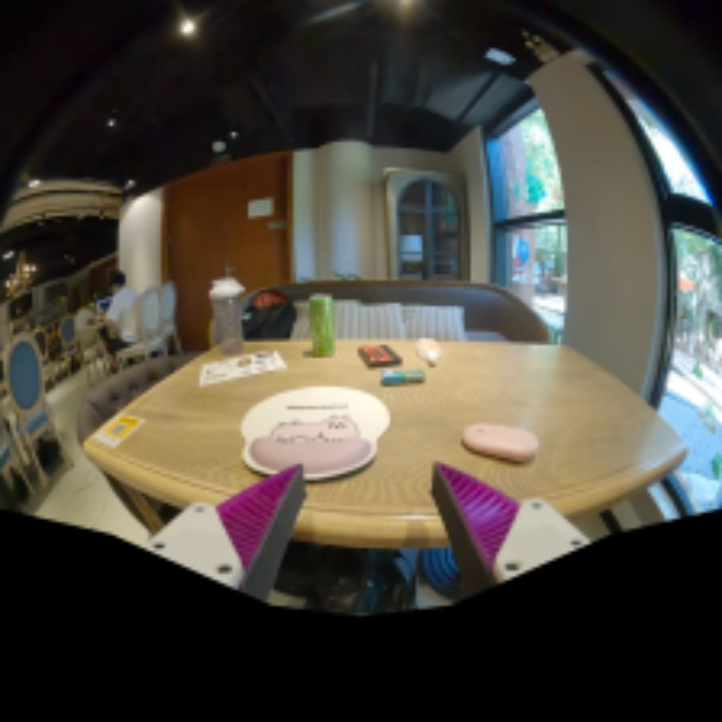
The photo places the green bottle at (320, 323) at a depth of 68.7 cm.
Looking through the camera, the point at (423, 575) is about 71.0 cm away.
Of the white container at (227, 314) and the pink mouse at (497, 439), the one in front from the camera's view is the pink mouse.
